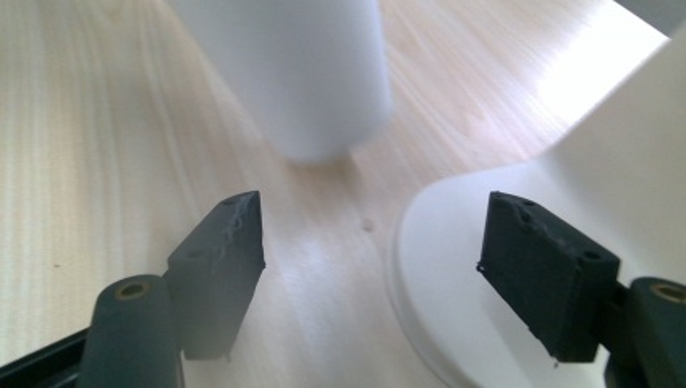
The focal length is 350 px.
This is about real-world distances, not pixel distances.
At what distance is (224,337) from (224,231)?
0.069 feet

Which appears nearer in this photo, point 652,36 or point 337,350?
point 337,350

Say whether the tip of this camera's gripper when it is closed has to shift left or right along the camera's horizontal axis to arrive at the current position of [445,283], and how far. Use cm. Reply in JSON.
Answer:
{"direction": "right", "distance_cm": 3.1}

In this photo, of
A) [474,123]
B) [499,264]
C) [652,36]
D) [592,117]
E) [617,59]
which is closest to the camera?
[499,264]

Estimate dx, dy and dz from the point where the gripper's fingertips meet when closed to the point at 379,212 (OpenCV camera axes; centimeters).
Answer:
(0.8, 0.2, 4.8)

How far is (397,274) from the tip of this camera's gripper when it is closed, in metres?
0.037

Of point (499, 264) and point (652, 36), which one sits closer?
point (499, 264)

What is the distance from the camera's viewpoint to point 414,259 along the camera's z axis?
0.138 metres

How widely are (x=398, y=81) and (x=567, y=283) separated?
0.590 ft

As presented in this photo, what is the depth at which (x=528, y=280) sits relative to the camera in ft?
0.261

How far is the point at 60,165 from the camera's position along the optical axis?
134 mm

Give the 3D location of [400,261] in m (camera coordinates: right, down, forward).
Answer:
(0.022, 0.026, 0.136)

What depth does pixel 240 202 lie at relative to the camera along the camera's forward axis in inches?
3.41

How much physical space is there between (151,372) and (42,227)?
109 mm

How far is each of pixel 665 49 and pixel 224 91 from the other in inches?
7.62

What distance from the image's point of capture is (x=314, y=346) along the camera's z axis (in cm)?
12.0

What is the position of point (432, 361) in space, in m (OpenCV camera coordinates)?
(0.032, 0.059, 0.122)

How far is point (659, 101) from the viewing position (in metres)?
0.141

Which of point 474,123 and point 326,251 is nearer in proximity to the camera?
point 326,251

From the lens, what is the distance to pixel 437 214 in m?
0.154

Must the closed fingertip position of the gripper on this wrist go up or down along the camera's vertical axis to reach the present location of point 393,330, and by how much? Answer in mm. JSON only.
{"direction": "down", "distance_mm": 44}

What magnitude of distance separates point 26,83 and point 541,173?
246mm

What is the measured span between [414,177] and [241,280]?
0.119 meters

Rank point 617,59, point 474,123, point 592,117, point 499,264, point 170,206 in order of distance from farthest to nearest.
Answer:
point 617,59, point 474,123, point 592,117, point 170,206, point 499,264

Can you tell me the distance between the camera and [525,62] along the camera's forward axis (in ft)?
0.909

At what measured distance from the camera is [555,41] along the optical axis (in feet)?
1.026

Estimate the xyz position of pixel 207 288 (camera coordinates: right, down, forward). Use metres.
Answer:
(-0.025, 0.017, 0.064)
